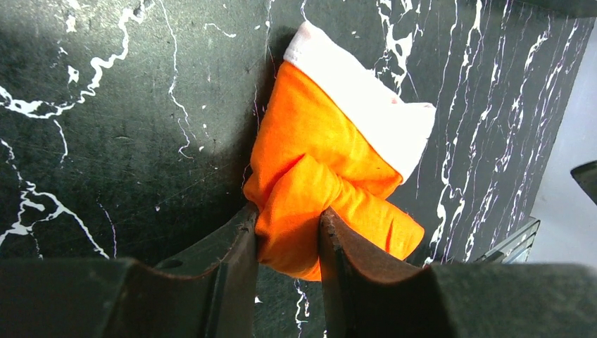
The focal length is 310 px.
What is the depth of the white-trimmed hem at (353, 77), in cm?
15.2
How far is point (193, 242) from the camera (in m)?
0.135
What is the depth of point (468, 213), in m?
0.346
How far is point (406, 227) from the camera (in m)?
0.155
